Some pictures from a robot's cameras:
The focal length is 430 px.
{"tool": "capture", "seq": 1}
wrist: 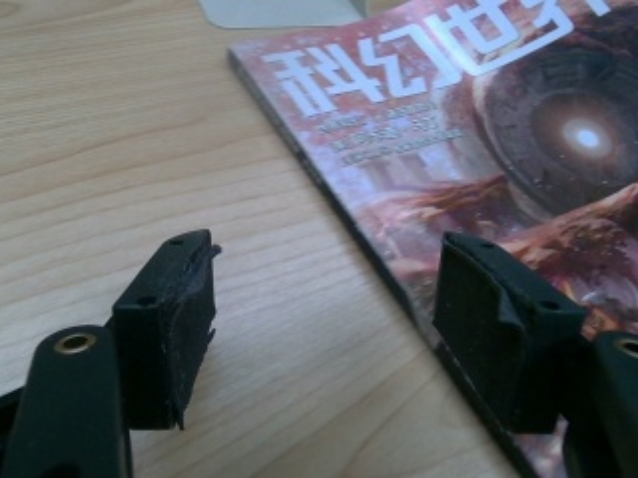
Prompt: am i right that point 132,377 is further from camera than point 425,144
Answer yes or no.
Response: no

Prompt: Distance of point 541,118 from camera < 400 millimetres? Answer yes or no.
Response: yes

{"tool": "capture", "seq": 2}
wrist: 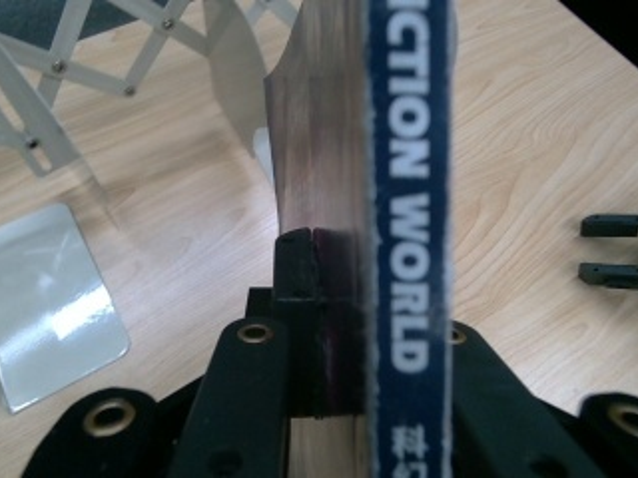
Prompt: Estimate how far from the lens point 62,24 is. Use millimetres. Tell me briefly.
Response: Looking through the camera, point 62,24 is about 243 millimetres away.

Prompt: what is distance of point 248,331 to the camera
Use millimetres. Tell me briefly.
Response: Point 248,331 sits 77 millimetres from the camera.

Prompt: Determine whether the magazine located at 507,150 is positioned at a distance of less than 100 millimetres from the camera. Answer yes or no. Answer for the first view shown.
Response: no

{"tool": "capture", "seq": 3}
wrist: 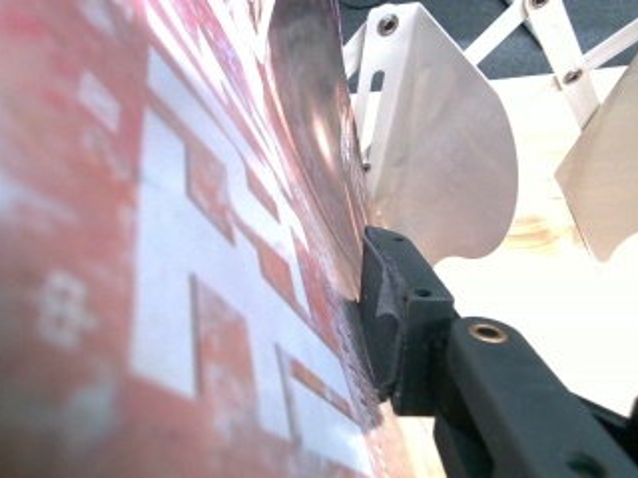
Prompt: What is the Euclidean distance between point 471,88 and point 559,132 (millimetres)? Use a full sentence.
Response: The direct distance between point 471,88 and point 559,132 works out to 250 millimetres.

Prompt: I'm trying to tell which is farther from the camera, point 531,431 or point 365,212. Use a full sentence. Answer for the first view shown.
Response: Measured from the camera, the farther of point 531,431 and point 365,212 is point 365,212.

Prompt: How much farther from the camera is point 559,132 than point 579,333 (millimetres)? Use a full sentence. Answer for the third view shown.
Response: The depth of point 559,132 minus the depth of point 579,333 comes out to 99 millimetres.

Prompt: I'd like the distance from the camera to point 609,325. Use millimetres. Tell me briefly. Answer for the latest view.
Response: Point 609,325 is at a depth of 278 millimetres.

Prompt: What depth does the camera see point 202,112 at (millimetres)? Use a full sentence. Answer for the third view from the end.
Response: Seen from the camera, point 202,112 lies at a depth of 162 millimetres.

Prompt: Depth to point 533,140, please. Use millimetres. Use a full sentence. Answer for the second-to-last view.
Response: From where the picture was taken, point 533,140 is about 431 millimetres away.

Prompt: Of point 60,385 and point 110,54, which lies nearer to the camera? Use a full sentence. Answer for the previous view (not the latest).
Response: Comparing how far point 60,385 and point 110,54 are from the camera, the nearer is point 60,385.

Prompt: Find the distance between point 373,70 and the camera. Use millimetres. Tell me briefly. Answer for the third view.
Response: Point 373,70 sits 211 millimetres from the camera.

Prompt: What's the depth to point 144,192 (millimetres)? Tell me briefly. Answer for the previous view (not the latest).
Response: The camera sees point 144,192 at a depth of 343 millimetres.

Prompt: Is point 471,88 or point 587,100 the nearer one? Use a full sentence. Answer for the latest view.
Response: Looking at point 471,88 and point 587,100, the camera sits closer to point 471,88.

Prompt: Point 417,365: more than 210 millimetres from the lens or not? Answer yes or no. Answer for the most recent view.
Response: no

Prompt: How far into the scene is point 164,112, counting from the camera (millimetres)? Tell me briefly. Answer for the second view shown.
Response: The camera sees point 164,112 at a depth of 378 millimetres.

